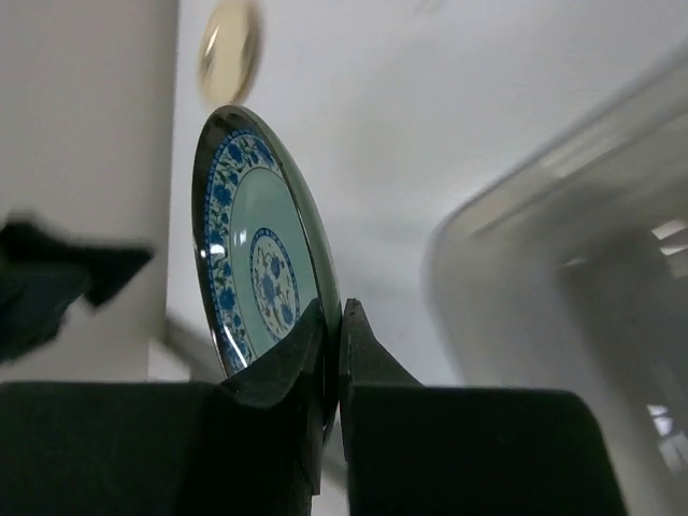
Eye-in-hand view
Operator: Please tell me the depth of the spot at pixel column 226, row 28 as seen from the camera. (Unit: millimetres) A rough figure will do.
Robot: 590 mm
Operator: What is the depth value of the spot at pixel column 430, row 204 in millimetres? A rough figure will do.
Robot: 347 mm
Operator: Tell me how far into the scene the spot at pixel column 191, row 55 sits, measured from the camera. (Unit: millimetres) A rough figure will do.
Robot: 686 mm
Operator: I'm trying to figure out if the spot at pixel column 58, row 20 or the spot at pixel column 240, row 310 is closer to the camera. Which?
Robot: the spot at pixel column 240, row 310
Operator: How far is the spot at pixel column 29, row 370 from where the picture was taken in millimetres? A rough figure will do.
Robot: 689 mm
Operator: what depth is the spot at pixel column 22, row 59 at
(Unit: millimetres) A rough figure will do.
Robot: 634 mm
